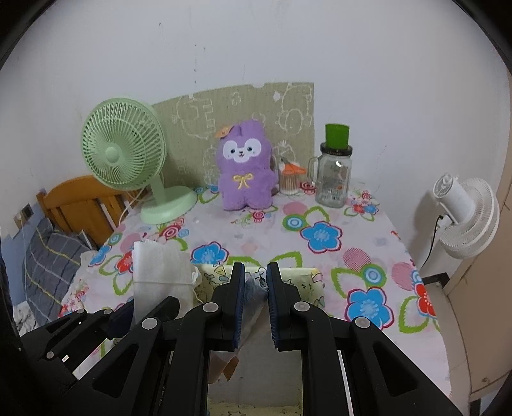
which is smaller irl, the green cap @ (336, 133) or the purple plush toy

green cap

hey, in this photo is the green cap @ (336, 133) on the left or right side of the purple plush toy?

right

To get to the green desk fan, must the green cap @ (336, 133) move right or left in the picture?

left

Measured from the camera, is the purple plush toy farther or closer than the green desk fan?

farther

